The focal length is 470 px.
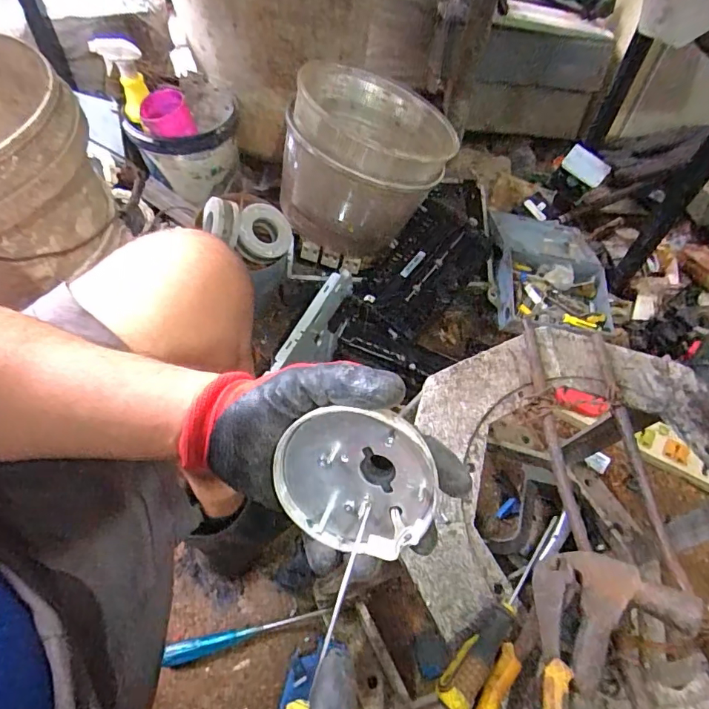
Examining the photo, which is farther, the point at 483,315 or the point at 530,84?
the point at 530,84

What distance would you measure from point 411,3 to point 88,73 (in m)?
0.755

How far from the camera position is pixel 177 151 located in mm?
908

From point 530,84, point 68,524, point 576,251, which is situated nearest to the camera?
point 68,524

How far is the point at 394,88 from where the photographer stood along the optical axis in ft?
2.922

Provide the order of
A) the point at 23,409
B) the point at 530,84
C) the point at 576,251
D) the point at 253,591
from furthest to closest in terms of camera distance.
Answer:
the point at 530,84 → the point at 576,251 → the point at 253,591 → the point at 23,409

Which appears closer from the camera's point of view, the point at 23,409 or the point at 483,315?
the point at 23,409

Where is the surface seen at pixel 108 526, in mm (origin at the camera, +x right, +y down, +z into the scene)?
(-179, 126, 344)

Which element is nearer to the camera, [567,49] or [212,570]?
[212,570]

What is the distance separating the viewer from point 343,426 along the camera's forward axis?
0.262 m

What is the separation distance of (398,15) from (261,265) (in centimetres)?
82.6

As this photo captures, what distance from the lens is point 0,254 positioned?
1.422ft

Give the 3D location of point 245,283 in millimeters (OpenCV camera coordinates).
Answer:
(-99, -64, 426)

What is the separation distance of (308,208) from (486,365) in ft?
1.566

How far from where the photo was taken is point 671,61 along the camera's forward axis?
1094 mm

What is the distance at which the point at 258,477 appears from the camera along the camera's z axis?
29.0cm

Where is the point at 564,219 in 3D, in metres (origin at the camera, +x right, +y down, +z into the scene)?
(0.502, -0.323, 1.131)

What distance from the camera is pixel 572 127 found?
1.222m

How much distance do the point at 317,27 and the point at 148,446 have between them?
887 millimetres

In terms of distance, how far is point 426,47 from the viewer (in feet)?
4.172

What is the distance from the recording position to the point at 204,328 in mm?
376

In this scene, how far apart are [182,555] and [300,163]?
26.20 inches

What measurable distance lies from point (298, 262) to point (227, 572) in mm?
603
